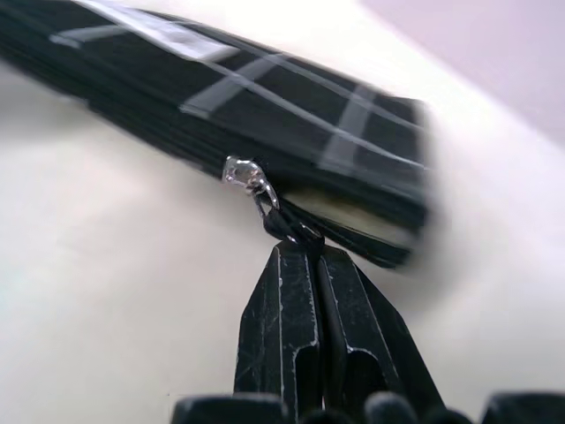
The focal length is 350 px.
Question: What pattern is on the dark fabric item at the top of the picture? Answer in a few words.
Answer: White and grey checked lines

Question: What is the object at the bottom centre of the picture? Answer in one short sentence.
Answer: It is a black two-fingered gripper.

Question: What is the depth value of the point at (228, 165) in millimeters? Tell me briefly.
Answer: It's 102 millimetres away.

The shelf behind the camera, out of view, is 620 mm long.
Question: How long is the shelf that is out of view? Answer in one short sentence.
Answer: The shelf is 620 mm long.

Question: How much distance separates the camera from the black zipper pull strap near (288, 225) in millimeters? Tell me briefly.
Answer: Depth: 92 millimetres.

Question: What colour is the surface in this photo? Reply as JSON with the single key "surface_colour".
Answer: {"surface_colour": "white"}

Question: Please estimate how far the black zipper pull strap near (288, 225) lies from the point at (335, 112). Give it in millimeters. Tell me briefly.
Answer: approx 68 millimetres

